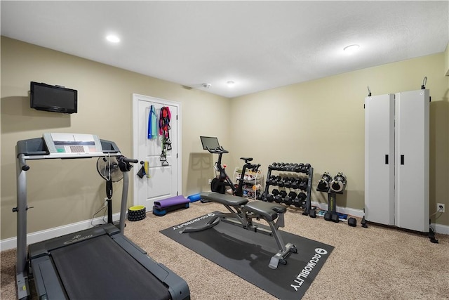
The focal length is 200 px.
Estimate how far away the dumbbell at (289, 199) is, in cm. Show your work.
Endpoints: (294, 191), (286, 204)
True size ≈ 30.9 cm
Size in the image = √((294 - 286)² + (204 - 191)²) = 15 px
Distance = focal length × true size / size in the image = 200 × 30.9 / 15 = 412.0 cm
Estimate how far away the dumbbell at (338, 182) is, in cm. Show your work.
Endpoints: (338, 172), (338, 193)
True size ≈ 37.2 cm
Size in the image = 193 - 172 = 21 px
Distance = focal length × true size / size in the image = 200 × 37.2 / 21 = 354.3 cm
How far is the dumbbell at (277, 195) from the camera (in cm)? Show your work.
Endpoints: (275, 188), (278, 203)
True size ≈ 31.4 cm
Size in the image = √((278 - 275)² + (203 - 188)²) = 15 px
Distance = focal length × true size / size in the image = 200 × 31.4 / 15 = 418.7 cm
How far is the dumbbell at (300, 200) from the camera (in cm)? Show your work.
Endpoints: (300, 192), (300, 207)
True size ≈ 30.1 cm
Size in the image = 207 - 192 = 15 px
Distance = focal length × true size / size in the image = 200 × 30.1 / 15 = 401.3 cm
